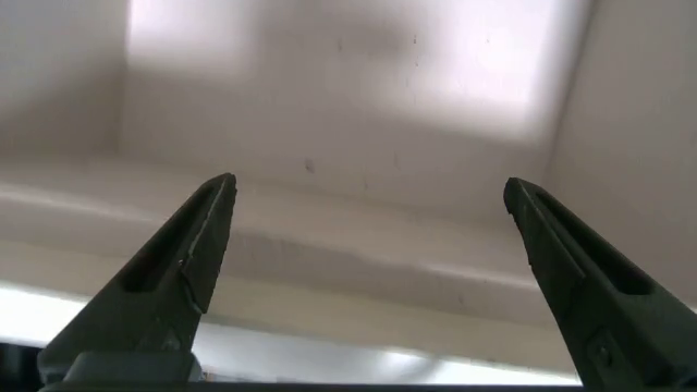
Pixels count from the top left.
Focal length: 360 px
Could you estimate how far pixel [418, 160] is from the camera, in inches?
10.9 inches
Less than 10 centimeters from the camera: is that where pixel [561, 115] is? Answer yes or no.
No
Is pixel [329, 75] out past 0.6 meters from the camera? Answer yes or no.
No
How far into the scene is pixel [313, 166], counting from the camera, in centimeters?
27.7 centimeters
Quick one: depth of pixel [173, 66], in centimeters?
26.2 centimeters
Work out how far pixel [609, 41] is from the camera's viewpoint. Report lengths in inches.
8.9 inches
